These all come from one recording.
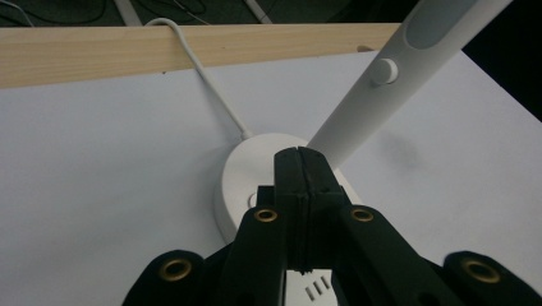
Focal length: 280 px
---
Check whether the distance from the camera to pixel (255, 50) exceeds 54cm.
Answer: no
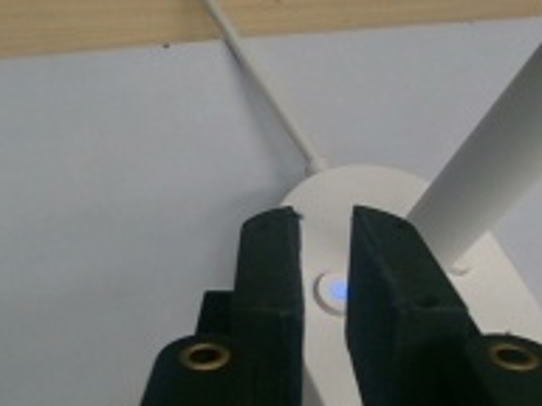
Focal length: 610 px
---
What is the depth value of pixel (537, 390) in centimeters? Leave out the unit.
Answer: 6.5
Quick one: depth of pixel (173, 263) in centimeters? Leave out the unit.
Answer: 23.4
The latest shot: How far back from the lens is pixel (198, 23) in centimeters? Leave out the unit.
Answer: 34.9
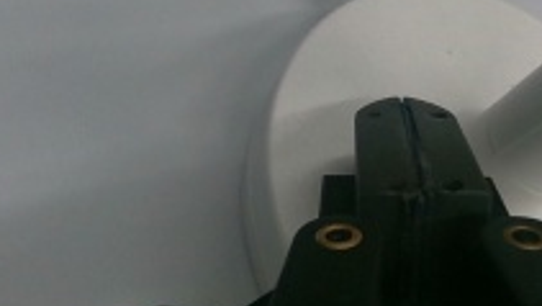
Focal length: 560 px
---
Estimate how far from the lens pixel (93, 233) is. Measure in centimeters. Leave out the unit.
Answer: 12.7
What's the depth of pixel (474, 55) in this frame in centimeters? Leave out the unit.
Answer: 12.8
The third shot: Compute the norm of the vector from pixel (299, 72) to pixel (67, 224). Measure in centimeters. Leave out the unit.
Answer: 5.9
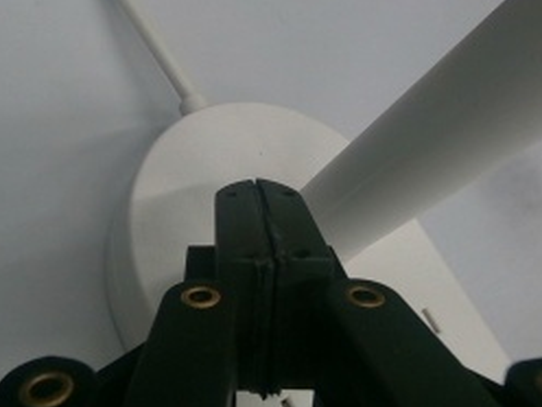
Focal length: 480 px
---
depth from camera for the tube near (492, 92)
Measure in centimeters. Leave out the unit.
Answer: 8.1
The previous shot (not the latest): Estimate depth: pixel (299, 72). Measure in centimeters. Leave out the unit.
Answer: 11.8
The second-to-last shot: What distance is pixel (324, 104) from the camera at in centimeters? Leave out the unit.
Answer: 11.6
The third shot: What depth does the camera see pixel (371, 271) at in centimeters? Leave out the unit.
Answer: 6.4
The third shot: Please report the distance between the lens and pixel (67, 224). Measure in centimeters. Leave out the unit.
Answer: 12.7
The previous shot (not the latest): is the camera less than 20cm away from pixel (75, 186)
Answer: yes
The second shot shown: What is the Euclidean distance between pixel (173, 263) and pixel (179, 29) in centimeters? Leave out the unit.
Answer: 16.3
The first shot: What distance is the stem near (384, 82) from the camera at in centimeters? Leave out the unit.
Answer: 10.6
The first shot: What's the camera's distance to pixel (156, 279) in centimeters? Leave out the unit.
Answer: 5.3
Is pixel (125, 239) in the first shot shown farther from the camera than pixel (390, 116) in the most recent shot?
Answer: yes
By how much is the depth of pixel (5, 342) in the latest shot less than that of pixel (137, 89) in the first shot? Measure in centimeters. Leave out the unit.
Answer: 12.0
